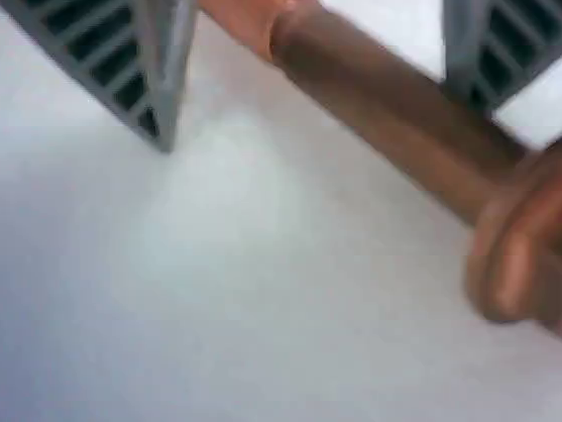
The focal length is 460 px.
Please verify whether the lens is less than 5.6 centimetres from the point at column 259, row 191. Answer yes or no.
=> no
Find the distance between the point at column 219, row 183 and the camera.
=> Maybe 12.1 centimetres.
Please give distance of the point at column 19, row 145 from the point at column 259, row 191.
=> My estimate is 6.3 centimetres.
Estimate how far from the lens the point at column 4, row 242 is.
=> 13.1 centimetres from the camera.
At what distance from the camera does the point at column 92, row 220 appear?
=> It's 12.8 centimetres away.
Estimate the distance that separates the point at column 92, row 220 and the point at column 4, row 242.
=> Looks like 2.7 centimetres.
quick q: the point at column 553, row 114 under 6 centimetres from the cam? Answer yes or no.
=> no
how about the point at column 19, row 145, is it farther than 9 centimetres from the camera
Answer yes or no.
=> yes
